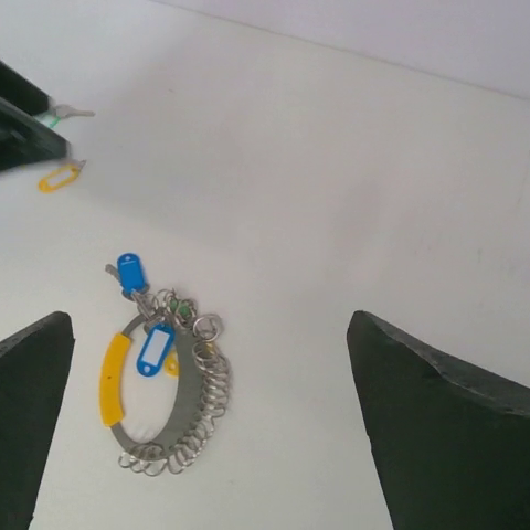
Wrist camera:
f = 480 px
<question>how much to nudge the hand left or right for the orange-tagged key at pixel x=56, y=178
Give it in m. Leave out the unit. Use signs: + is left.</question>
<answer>0.176</answer>
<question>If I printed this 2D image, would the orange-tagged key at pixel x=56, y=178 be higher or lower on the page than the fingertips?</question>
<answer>higher</answer>
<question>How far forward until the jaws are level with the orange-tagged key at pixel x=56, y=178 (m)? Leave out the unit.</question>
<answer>0.337</answer>
